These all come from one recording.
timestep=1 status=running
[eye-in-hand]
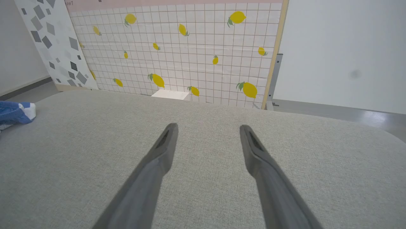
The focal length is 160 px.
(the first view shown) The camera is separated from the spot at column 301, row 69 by 90.6 cm.
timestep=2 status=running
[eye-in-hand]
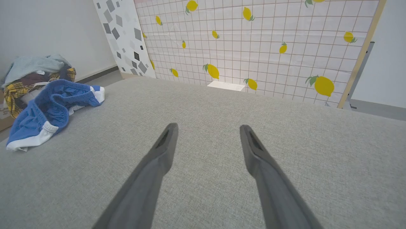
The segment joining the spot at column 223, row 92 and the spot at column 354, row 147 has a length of 27.7 cm.
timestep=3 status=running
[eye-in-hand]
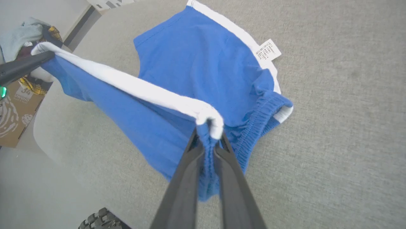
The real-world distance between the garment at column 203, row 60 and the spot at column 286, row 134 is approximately 14.7 cm.
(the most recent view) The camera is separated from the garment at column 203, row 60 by 22.9 cm.
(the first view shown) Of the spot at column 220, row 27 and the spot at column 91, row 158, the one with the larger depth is the spot at column 220, row 27.
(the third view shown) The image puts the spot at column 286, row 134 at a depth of 16.5 cm.
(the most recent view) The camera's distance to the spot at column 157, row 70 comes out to 26.5 cm.
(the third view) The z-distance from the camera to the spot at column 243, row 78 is 19.8 cm.
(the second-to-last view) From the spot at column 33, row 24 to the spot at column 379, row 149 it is 222.6 cm.
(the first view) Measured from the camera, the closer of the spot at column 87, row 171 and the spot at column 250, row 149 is the spot at column 250, row 149.
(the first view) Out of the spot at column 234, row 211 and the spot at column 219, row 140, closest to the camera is the spot at column 234, row 211.
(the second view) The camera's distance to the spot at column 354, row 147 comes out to 21.8 cm.
